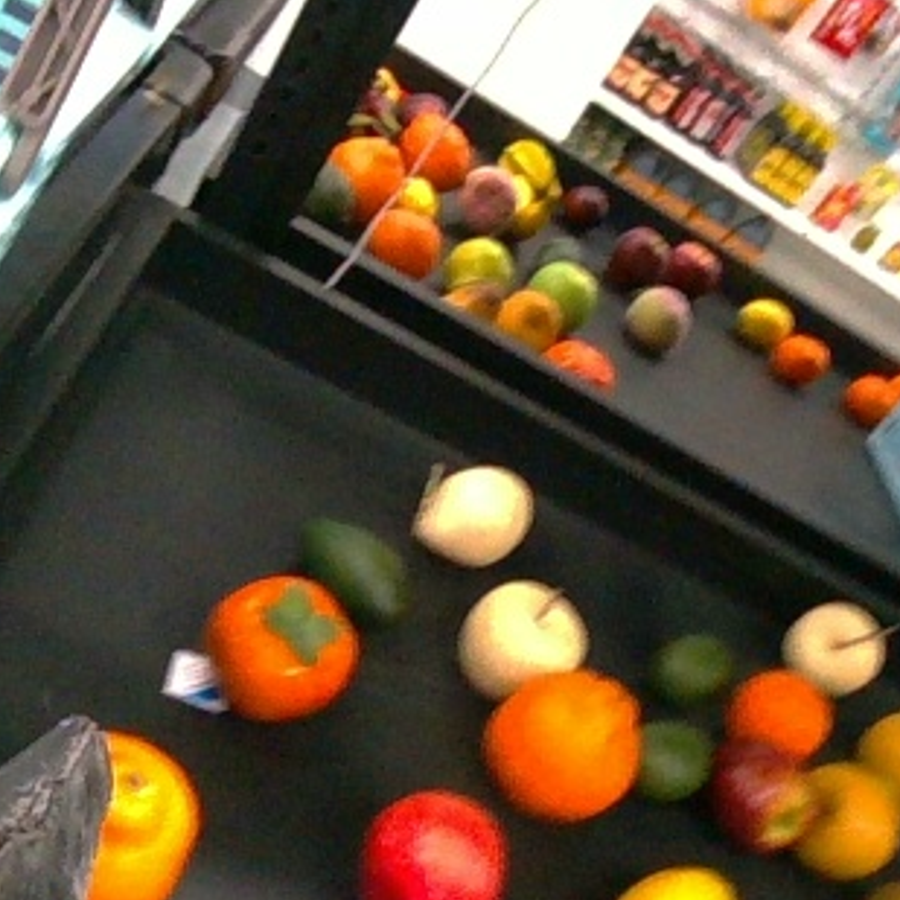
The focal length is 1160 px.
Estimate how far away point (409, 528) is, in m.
0.905
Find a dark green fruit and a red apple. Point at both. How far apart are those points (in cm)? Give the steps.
Dark green fruit: pixel (365, 575), depth ≈ 77.3 cm
Red apple: pixel (761, 793), depth ≈ 83.5 cm
Gap in the image plane ≈ 32.3 cm
Depth gap = 83.5 − 77.3 = 6.2 cm
Total distance = √(gap in the image plane² + depth gap²) = √(32.3² + 6.2²) = 32.9 cm
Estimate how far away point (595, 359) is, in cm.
122.7
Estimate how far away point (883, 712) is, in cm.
112.6
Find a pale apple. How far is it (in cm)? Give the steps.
Position in the image: (519, 633)
Edge pixels: (460, 658), (574, 612)
Apparent size = √((574 − 460)² + (658 − 612)²) = 123 px
Actual size ≈ 8.6 cm
Distance from the camera = focal length × actual size / apparent size = 1160 × 8.6 / 123 = 81.1 cm
